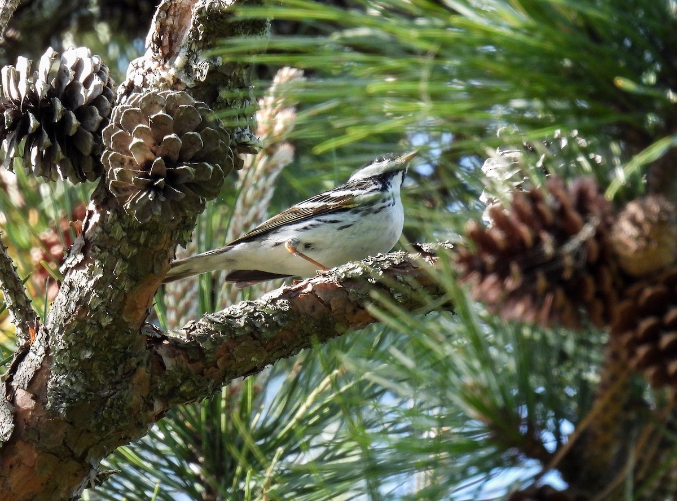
Query: I need the width of the gray pine cone at <165, 155>. A rough figure will do. Don't use digits.
Result: six centimetres
Query: Now find how far the pine cone at <546, 256> is from the gray pine cone at <165, 155>. A rough figure will do. Don't use digits.
Result: twenty-two centimetres
Query: Do you know how wide the pine cone at <546, 256> is? A rough figure will do. Don't use digits.
Result: six centimetres
Query: From the camera's point of view, is the pine cone at <546, 256> or the gray pine cone at <165, 155> farther away?
Result: the gray pine cone
